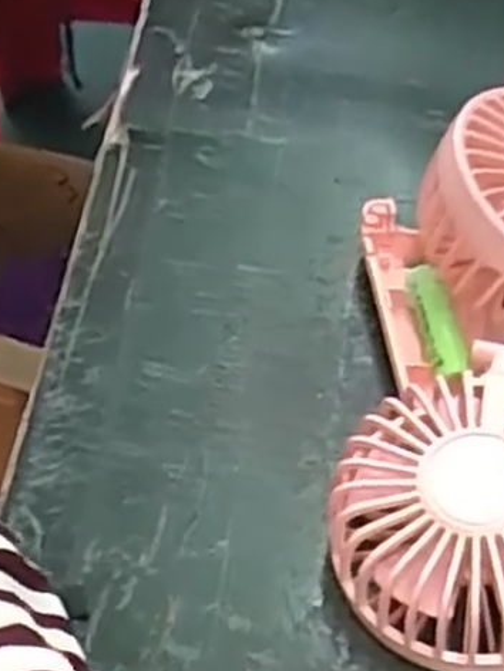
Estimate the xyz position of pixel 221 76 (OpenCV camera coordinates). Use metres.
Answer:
(-0.012, -0.108, 0.446)

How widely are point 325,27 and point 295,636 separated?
0.905 ft

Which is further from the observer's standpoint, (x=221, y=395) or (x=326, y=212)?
(x=326, y=212)

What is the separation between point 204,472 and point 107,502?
0.033 metres

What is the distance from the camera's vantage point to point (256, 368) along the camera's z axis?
362 millimetres

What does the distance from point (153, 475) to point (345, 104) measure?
18.9 cm

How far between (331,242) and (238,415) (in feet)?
0.274

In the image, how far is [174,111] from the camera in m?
0.438

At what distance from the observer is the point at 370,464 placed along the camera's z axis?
0.962ft

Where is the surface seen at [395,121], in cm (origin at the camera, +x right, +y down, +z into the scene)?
(6.0, -8.9, 43.6)

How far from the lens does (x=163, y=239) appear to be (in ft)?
1.313

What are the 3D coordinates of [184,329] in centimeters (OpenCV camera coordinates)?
(-2.4, -0.2, 37.6)

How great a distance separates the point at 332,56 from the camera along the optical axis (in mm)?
448

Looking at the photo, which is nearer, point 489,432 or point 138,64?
point 489,432

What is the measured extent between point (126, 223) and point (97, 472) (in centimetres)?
10.8

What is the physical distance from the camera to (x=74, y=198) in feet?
3.231

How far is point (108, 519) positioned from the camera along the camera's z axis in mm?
328

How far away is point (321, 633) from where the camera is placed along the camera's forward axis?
0.304 m

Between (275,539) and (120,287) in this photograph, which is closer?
(275,539)

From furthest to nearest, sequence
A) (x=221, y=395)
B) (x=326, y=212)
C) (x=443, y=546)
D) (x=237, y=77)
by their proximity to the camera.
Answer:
(x=237, y=77), (x=326, y=212), (x=221, y=395), (x=443, y=546)

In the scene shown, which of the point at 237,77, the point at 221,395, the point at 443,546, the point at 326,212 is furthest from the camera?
the point at 237,77

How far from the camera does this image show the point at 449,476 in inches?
11.12

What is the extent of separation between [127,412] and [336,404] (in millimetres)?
72
